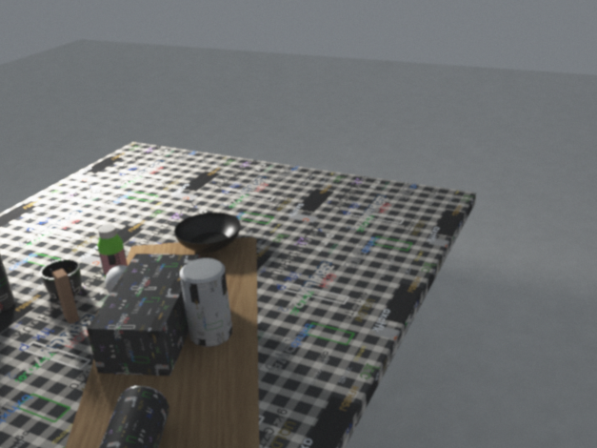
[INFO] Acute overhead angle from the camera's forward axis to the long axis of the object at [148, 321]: 8 degrees
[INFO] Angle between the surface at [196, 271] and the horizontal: 0 degrees
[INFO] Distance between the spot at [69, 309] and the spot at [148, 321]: 203 mm
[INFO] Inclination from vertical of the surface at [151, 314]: 90 degrees
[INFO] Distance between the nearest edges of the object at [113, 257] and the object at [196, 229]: 99 mm
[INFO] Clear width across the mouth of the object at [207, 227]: 124 mm
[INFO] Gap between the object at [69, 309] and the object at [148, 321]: 81 mm
